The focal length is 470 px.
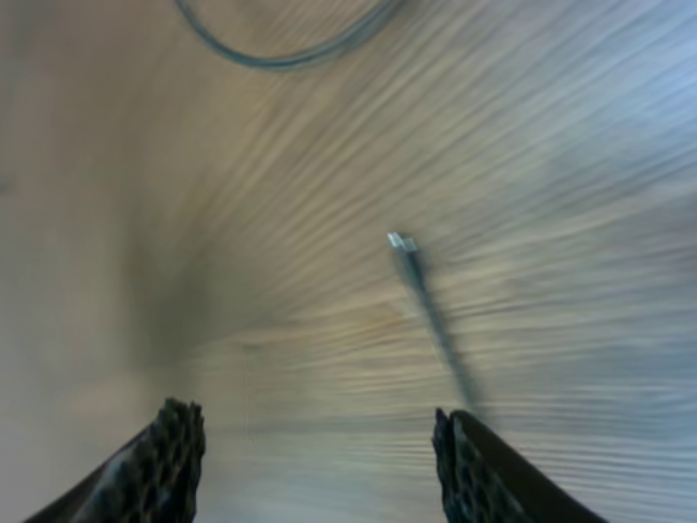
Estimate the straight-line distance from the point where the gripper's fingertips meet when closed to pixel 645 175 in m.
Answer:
0.142

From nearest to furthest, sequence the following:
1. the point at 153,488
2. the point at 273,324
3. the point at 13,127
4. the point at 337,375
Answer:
the point at 153,488 → the point at 337,375 → the point at 273,324 → the point at 13,127

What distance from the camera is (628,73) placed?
16.0 centimetres

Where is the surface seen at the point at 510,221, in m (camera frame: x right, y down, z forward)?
(0.067, -0.017, 0.199)

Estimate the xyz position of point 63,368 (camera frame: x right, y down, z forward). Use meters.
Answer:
(-0.442, 0.165, 0.710)

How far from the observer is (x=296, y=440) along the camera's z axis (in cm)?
34.2

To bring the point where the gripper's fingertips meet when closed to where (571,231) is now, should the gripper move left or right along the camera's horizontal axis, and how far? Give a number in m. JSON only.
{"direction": "right", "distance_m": 0.090}

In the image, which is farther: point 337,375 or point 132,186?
point 132,186

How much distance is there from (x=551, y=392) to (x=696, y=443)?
51 millimetres

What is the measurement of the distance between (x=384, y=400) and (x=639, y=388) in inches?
5.18

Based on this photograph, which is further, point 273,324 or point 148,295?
point 148,295

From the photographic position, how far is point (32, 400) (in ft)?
2.712

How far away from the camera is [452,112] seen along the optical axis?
0.203 meters

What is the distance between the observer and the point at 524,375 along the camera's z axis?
0.213m

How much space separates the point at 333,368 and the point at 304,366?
0.090 ft

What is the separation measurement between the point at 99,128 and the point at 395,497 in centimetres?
39.4

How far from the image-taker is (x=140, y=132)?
37.6cm

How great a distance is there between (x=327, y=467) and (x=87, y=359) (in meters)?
0.442

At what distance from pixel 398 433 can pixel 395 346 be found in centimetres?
5.6

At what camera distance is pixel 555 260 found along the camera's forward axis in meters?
0.191

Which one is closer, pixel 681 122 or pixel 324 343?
pixel 681 122

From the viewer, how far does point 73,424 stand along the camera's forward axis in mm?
758

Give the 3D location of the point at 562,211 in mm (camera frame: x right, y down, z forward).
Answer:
(83, -19, 185)

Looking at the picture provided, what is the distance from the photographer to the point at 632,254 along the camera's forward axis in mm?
173

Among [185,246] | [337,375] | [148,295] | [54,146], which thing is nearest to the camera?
[337,375]

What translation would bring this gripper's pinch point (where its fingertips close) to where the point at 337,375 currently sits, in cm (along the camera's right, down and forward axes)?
(-0.3, 3.7, 20.0)

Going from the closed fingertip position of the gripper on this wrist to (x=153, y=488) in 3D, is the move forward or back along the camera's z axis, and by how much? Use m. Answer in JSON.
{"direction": "back", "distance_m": 0.029}
